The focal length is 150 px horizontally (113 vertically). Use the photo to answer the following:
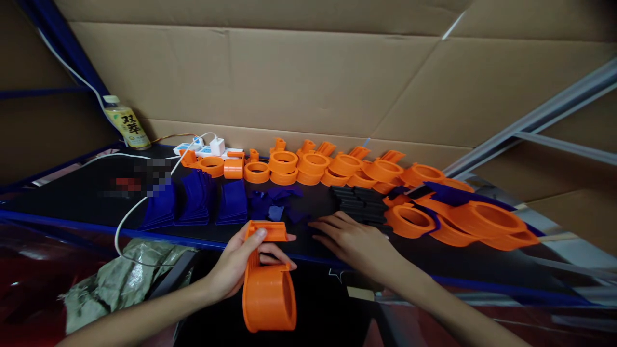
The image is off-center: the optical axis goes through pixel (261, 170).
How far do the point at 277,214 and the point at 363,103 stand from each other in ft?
1.41

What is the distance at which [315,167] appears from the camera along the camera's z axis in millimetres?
416

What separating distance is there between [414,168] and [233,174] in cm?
49.1

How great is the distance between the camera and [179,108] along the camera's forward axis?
1.456ft

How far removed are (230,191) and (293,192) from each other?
0.526ft

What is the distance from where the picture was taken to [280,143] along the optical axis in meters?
0.46

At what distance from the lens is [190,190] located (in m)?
0.34

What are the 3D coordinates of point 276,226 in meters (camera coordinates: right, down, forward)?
(0.024, 0.120, 0.249)

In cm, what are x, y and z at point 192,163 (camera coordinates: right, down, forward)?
(-21.5, -2.6, 47.7)

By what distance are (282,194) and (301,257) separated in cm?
19.3

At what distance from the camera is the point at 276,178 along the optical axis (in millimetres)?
444

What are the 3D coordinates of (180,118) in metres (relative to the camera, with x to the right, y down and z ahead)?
(-0.247, -0.206, 0.468)

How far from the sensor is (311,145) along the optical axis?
46.5 cm

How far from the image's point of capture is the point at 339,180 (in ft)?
1.46

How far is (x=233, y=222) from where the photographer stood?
306 millimetres

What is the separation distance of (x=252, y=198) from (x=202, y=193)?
12.4 centimetres

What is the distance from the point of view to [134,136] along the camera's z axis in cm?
48.2
